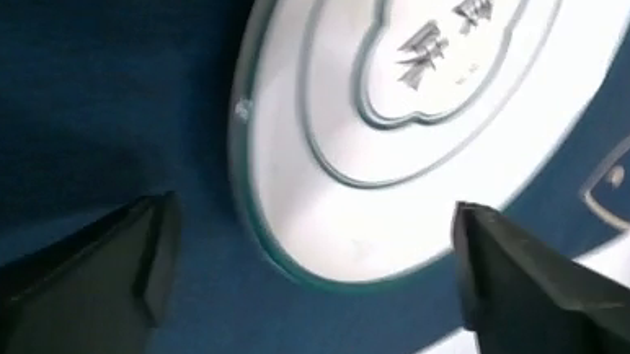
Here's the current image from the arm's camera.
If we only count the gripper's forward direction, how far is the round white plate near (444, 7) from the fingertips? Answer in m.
around 0.071 m
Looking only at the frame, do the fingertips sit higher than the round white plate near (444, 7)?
no
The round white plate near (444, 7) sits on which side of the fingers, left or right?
right
